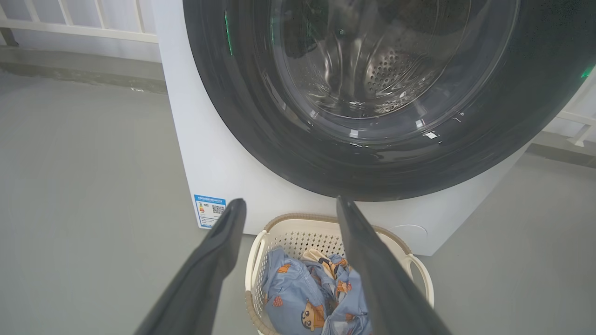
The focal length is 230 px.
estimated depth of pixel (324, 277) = 44 cm.
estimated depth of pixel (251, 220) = 51 cm.
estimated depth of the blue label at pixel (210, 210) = 50 cm.
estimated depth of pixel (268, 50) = 31 cm.
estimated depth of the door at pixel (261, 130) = 34 cm.
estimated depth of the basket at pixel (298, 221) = 47 cm.
